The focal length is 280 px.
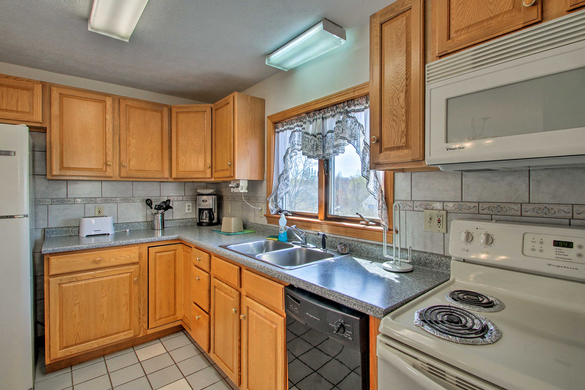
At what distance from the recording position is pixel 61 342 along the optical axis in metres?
2.06

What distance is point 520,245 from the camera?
1.08m

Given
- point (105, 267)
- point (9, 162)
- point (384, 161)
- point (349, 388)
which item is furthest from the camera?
point (105, 267)

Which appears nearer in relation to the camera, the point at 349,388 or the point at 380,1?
the point at 349,388

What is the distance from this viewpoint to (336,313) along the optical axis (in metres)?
1.10

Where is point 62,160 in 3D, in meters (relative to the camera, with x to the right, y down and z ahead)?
(-1.93, -0.29, 2.34)

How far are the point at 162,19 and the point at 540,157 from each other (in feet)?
6.68

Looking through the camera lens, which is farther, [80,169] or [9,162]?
[80,169]

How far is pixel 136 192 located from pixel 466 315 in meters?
3.02

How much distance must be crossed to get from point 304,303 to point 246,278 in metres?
0.54

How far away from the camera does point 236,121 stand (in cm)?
255

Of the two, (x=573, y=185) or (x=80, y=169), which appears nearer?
(x=573, y=185)

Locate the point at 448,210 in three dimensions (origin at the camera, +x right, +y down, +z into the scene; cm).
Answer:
(78, 8, 139)

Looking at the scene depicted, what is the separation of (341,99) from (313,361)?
5.14 feet

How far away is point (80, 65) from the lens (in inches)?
92.2

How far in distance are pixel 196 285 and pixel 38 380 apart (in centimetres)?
119

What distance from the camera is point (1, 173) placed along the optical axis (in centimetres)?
173

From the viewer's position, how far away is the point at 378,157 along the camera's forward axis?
54.0 inches

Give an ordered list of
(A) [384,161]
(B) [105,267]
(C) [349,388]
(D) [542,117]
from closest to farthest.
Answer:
(D) [542,117] → (C) [349,388] → (A) [384,161] → (B) [105,267]

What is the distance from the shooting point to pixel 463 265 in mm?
1230

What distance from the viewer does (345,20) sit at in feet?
5.67

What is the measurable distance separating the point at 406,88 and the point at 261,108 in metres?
1.70

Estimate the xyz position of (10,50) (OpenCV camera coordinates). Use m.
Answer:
(-2.10, -1.08, 2.08)
